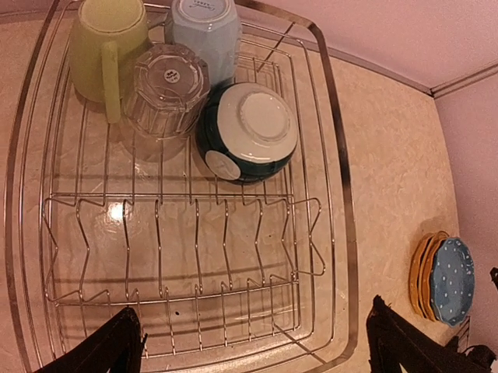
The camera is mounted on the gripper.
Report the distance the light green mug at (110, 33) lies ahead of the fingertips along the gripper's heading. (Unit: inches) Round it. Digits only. 6
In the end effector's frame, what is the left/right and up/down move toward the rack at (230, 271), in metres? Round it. left by 0.02; down by 0.14
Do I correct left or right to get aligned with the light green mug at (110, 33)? left
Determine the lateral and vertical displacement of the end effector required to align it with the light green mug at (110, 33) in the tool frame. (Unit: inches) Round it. left by 4; up by 5
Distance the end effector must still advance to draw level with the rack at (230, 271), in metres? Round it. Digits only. 0.18
